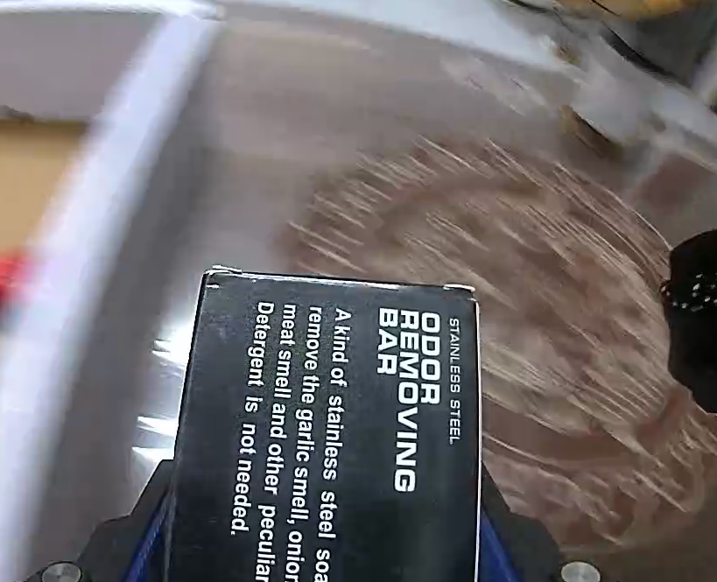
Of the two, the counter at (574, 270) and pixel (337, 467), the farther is the counter at (574, 270).
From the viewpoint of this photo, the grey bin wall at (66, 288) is 6.6 inches away.
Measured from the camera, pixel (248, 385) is 4.2 inches away.
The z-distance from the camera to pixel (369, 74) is 18.0 inches.
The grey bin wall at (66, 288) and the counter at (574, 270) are 12.6 inches apart.
